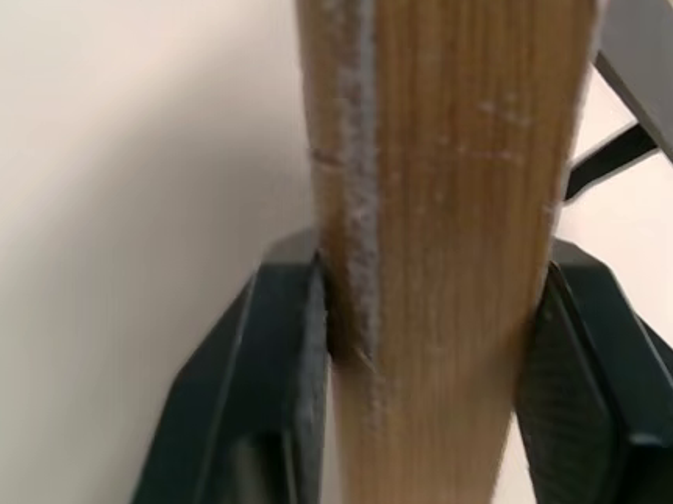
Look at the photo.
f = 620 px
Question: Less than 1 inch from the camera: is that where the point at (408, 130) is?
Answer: Nope

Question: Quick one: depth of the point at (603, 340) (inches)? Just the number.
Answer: 2.5

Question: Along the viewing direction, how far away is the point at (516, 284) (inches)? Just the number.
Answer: 2.8

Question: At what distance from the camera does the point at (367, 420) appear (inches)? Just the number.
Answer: 3.5

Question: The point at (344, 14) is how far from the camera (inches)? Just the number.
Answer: 2.4

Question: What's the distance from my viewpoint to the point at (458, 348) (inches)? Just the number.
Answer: 3.1

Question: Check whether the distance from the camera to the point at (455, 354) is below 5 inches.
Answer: Yep

